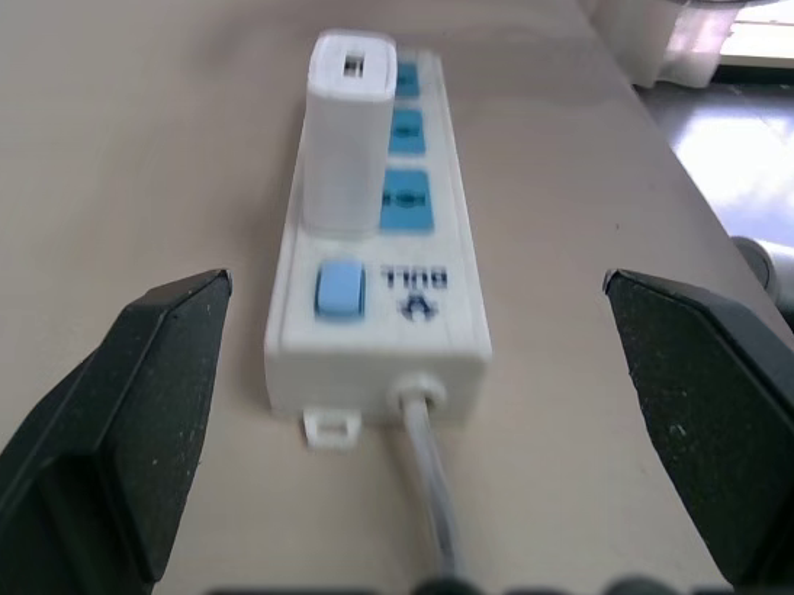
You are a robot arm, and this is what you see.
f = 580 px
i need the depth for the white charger 14.0 cm.
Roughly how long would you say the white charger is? 5.5 cm.
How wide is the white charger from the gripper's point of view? 2.2 cm.
